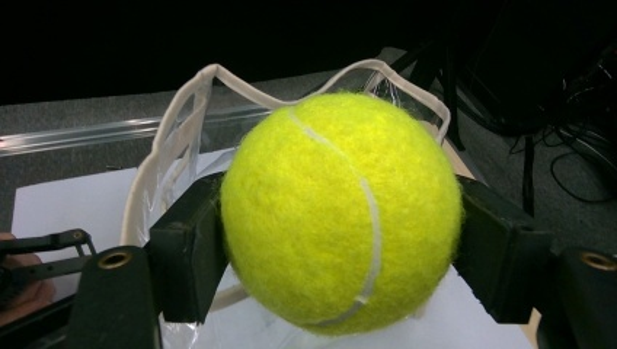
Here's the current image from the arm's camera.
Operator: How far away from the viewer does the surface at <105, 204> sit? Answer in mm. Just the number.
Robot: 365
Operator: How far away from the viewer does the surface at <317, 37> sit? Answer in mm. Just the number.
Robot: 1281
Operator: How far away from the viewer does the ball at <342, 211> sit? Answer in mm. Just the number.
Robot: 67
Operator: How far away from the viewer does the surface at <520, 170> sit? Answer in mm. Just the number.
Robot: 1377
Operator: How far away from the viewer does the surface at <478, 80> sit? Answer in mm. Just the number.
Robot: 1499
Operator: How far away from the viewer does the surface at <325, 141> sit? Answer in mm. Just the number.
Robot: 71
